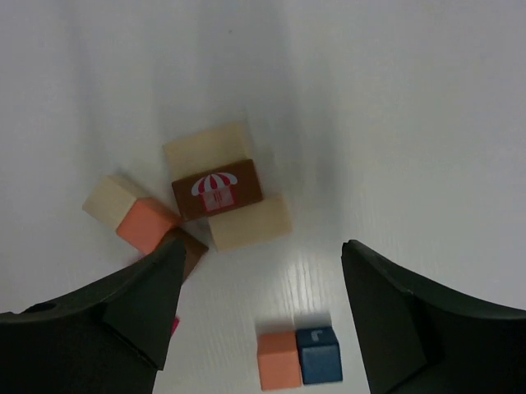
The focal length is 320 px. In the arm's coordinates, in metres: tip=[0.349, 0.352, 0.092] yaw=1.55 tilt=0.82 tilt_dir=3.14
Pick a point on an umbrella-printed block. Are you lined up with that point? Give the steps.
Umbrella-printed block: pixel (217, 190)
Where the gripper would land if it went straight down: (266, 225)
Gap right in the picture ≈ -0.035 m
Gap up in the picture ≈ 0.026 m
Picture right, in the arm's axes = (cos(yaw), sin(yaw)) = (cos(1.55), sin(1.55)) = (0.021, 1.000)
Picture up, in the arm's axes = (-sin(yaw), cos(yaw)) = (-1.000, 0.021)
Move = gap right × picture right + gap up × picture up = -0.035 × (0.021, 1.000) + 0.026 × (-1.000, 0.021) = (-0.027, -0.034) m
Target = tip + move = (0.349, 0.352) + (-0.027, -0.034) = (0.322, 0.318) m
Length of the move = √((-0.027)² + (-0.034)²) = 0.043 m
Lined up (within 0.02 m)? 0.043 ≥ 0.02, so no
